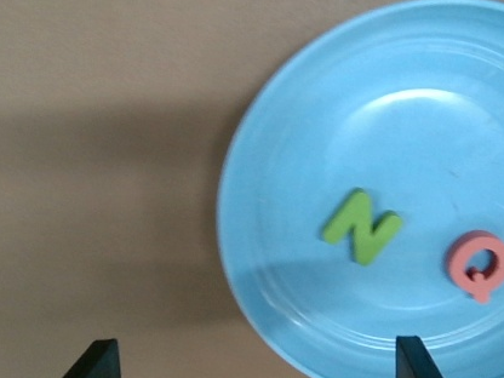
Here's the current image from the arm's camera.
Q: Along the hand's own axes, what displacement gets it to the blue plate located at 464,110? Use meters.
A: 0.096 m right, 0.084 m up and 0.071 m forward
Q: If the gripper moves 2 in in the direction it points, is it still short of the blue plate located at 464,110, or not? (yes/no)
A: Yes
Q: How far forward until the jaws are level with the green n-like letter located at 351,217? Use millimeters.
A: 70 mm
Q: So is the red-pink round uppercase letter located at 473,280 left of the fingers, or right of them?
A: Right
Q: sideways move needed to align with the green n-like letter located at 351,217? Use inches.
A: 1.7 in right
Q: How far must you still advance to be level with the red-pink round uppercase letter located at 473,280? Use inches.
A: 3.0 in
